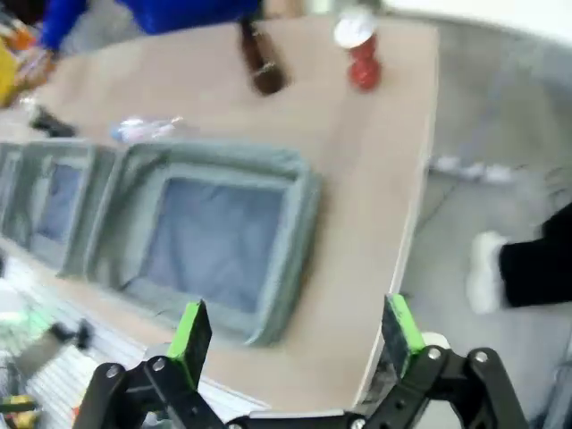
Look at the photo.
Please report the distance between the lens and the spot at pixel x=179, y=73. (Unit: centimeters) The depth is 57cm.
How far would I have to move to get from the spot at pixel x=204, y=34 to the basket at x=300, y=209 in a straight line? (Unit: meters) It comes to 0.49m.
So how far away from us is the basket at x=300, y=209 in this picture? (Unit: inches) Roughly 13in.
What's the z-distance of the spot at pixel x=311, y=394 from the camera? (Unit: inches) 14in.
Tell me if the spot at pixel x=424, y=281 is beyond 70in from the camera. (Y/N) N.
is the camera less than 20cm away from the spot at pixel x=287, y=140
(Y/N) N.
